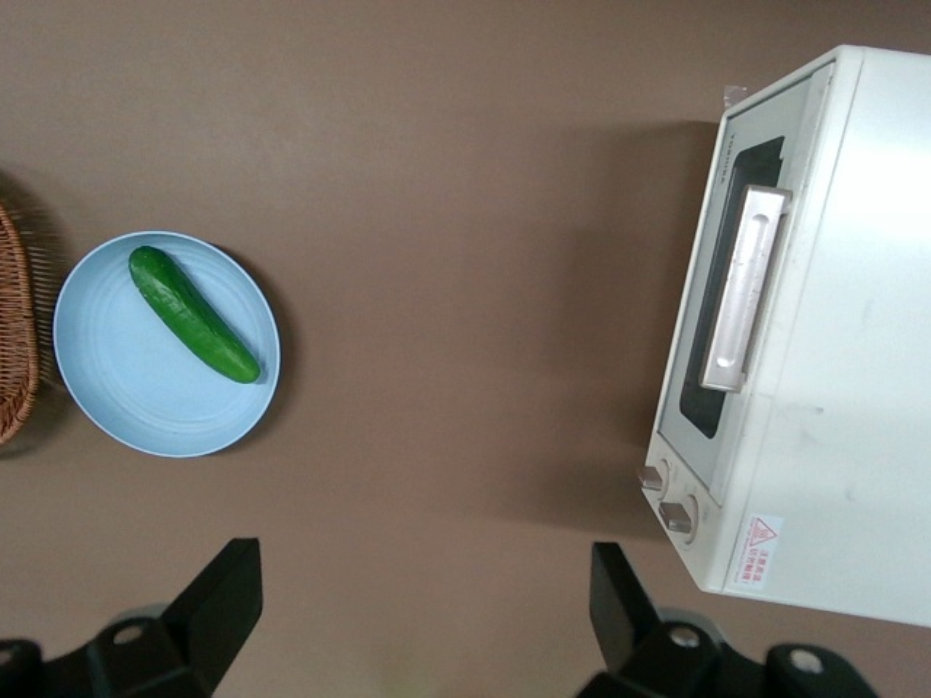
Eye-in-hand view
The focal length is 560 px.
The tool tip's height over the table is four hundred thirteen millimetres.
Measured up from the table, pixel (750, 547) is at two hundred two millimetres.
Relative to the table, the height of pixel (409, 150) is zero millimetres.
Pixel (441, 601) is zero millimetres above the table.
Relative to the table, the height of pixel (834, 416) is two hundred four millimetres.
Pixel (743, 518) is two hundred three millimetres above the table.
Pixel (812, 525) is two hundred three millimetres above the table.
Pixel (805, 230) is two hundred three millimetres above the table.
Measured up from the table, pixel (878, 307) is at two hundred six millimetres.
